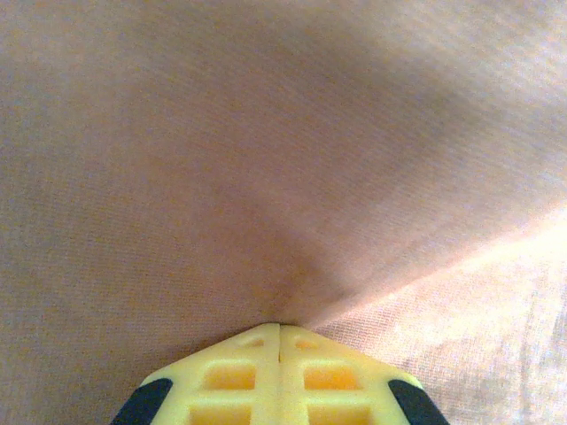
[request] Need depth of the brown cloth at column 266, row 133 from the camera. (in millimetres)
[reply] The brown cloth at column 266, row 133 sits about 81 millimetres away.
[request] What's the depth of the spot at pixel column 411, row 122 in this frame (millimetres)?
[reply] Roughly 90 millimetres.
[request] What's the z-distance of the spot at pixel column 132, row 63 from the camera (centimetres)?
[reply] Roughly 7.1 centimetres.
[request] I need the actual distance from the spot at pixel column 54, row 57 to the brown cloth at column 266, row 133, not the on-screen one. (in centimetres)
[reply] Looks like 4.5 centimetres.
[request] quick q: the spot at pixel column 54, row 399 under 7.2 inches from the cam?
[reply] Yes
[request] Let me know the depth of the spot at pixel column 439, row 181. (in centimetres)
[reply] About 9.6 centimetres.
